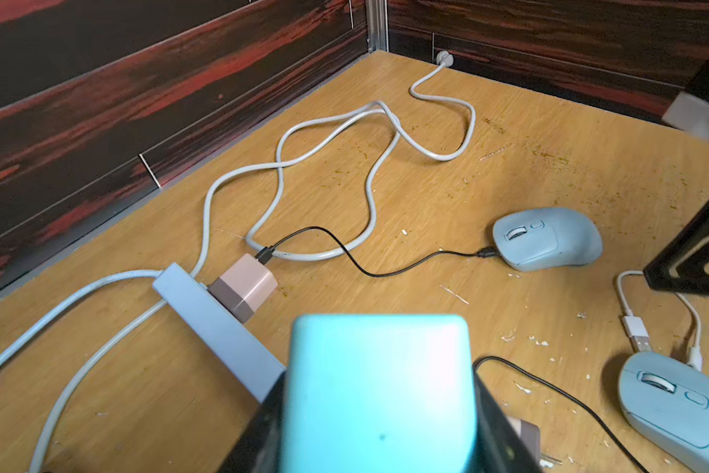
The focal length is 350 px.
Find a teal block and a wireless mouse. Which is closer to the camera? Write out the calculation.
Teal block: pixel (377, 405), depth ≈ 6.7 cm
Wireless mouse: pixel (546, 239), depth ≈ 33.5 cm
Depths: 6.7 < 33.5
Closer to the camera: teal block
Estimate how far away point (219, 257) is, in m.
0.386
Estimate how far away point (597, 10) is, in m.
0.503
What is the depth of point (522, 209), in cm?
40.3
